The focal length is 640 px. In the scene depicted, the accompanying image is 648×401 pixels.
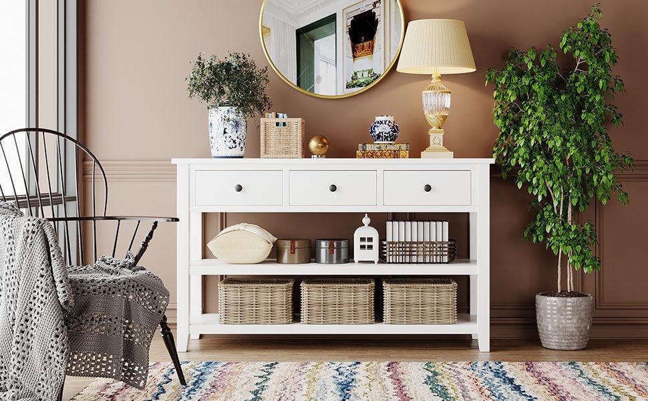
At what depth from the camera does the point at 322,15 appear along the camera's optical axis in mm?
3395

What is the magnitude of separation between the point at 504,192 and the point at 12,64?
2494 mm

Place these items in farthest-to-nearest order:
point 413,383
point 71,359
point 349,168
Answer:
point 349,168 → point 413,383 → point 71,359

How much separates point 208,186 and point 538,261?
5.79 feet

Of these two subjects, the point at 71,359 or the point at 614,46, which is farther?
the point at 614,46

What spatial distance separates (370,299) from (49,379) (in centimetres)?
155

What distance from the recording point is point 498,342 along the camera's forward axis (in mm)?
3275

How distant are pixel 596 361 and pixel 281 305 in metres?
1.45

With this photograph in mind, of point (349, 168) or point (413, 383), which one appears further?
point (349, 168)

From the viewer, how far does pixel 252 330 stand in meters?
3.01

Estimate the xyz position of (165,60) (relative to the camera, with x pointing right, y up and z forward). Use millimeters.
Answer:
(-846, 746, 3414)

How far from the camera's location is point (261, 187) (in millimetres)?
2984

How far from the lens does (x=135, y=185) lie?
3420 millimetres

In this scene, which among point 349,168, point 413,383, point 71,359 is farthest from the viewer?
point 349,168

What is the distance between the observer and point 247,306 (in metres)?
3.04

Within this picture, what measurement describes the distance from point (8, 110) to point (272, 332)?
1591 millimetres

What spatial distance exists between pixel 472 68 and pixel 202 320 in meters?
1.80

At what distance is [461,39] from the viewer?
3098mm

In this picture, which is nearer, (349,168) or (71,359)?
(71,359)

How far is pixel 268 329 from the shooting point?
3016mm

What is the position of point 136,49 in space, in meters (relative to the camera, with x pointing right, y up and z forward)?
(-1.00, 0.80, 3.42)

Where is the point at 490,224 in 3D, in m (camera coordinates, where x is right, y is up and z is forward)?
(0.88, -0.13, 3.40)

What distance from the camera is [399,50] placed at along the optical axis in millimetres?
3355
